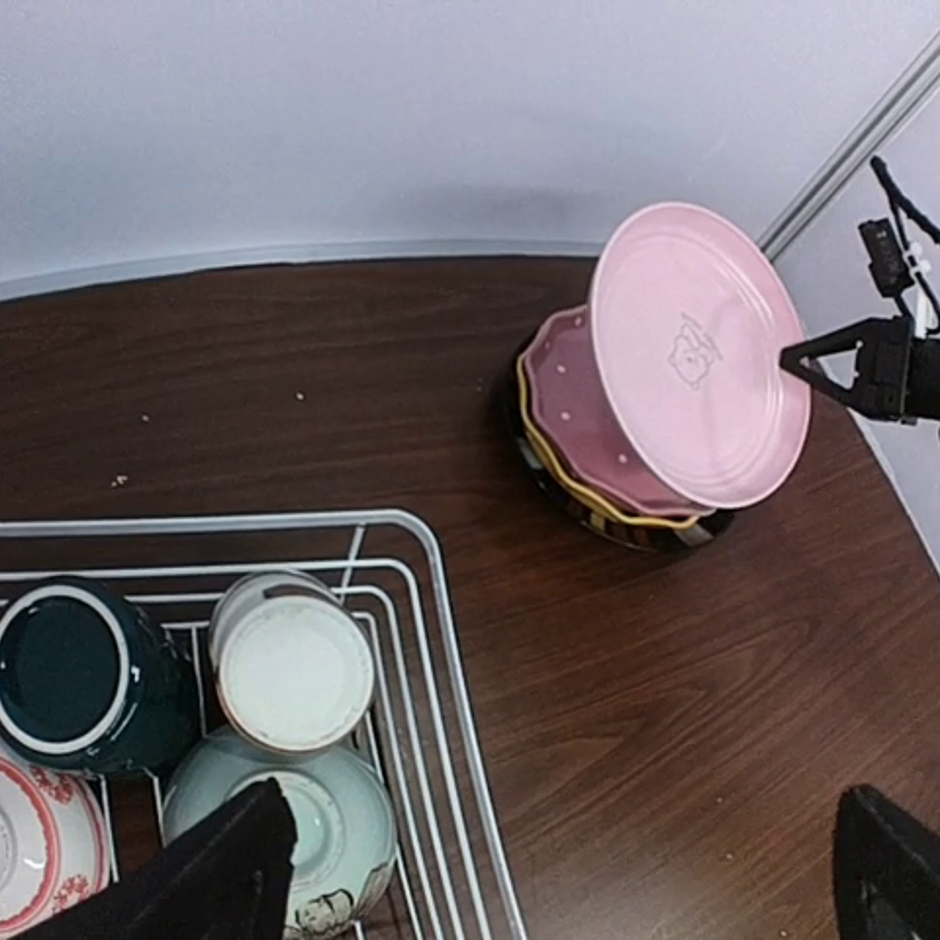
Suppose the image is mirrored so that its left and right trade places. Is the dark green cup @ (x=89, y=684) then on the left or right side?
right
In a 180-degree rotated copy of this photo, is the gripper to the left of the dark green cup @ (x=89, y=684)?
yes
